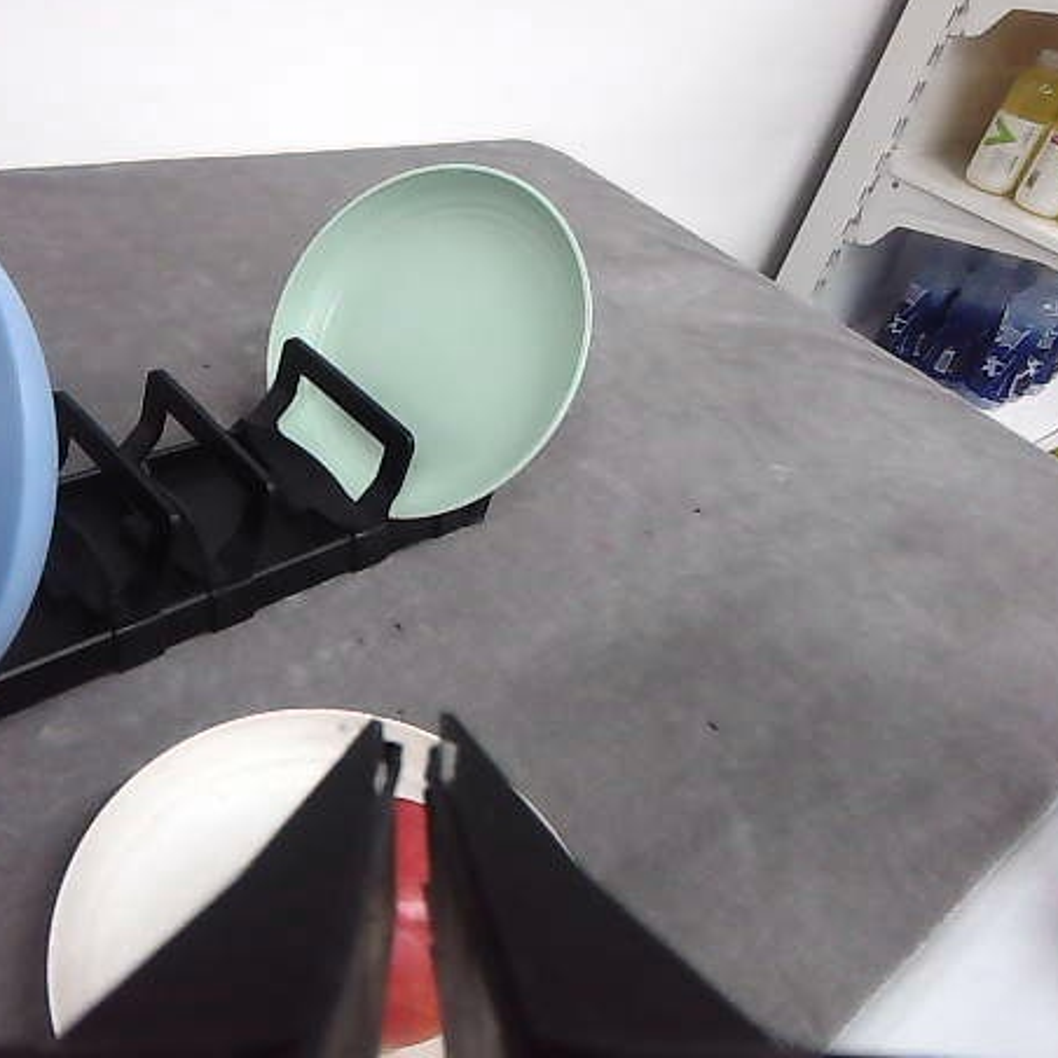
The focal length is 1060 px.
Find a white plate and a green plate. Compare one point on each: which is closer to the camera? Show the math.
White plate: at (186, 825), depth ≈ 41.5 cm
Green plate: at (441, 291), depth ≈ 61.1 cm
Comparison: 41.5 < 61.1
Answer: white plate
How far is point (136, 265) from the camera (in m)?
0.764
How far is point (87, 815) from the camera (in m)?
0.423
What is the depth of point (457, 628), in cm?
55.5
